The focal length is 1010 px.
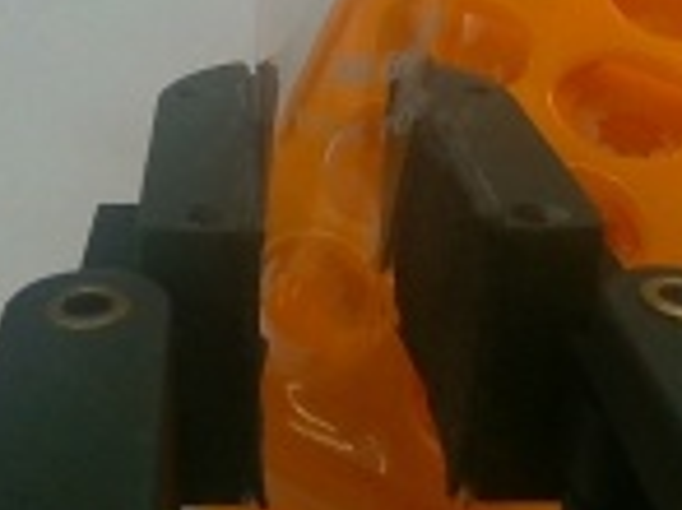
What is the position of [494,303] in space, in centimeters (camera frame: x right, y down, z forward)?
(1.1, 0.3, 7.8)

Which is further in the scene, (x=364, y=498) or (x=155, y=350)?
(x=364, y=498)

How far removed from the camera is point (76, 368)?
0.07m

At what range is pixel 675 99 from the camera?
13.2 centimetres

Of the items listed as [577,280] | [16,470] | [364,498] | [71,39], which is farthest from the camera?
[71,39]

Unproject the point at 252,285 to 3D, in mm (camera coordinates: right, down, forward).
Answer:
(-7, 2, 78)

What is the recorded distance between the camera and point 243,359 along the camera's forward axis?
8.0 cm

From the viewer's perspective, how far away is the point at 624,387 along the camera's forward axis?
71 mm

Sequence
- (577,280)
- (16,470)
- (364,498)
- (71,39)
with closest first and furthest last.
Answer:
1. (16,470)
2. (577,280)
3. (364,498)
4. (71,39)

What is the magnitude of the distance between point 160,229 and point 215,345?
0.01 meters

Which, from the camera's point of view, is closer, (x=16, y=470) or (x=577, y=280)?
(x=16, y=470)

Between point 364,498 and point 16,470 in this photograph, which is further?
point 364,498

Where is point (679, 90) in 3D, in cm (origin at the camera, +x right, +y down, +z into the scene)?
(4.3, -2.2, 13.3)

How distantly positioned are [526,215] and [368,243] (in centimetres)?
2.1

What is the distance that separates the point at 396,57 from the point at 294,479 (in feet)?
0.14

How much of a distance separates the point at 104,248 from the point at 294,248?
18 millimetres

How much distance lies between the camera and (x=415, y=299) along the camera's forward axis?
0.305 ft

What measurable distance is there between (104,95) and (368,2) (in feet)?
0.41

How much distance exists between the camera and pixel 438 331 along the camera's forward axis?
8.7 centimetres

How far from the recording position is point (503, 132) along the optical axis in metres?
0.09

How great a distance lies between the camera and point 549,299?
7.8 centimetres

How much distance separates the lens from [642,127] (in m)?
0.13
